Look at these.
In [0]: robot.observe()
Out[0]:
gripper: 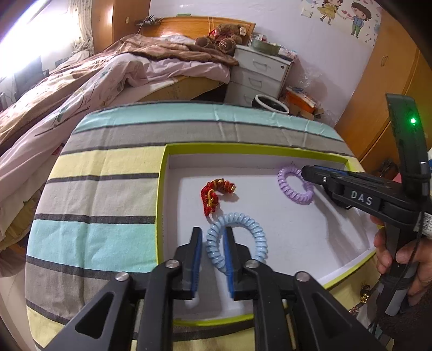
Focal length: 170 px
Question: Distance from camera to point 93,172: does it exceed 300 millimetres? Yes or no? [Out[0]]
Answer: no

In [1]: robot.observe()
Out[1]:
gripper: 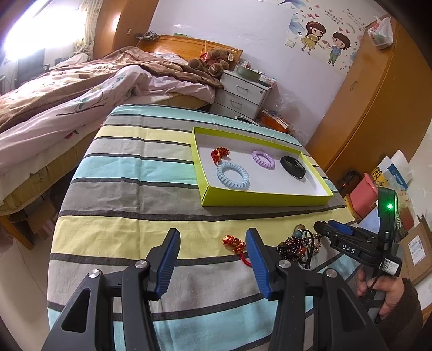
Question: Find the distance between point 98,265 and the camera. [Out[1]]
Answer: 111 millimetres

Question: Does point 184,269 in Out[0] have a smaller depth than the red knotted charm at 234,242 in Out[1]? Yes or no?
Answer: yes

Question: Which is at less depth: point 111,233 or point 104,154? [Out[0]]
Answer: point 111,233

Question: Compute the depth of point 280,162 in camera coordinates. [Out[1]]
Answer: 354 millimetres

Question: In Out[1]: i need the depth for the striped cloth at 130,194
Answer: 176 millimetres

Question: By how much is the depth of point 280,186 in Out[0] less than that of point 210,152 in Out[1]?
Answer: 109 millimetres

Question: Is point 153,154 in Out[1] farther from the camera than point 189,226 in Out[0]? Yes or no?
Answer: yes

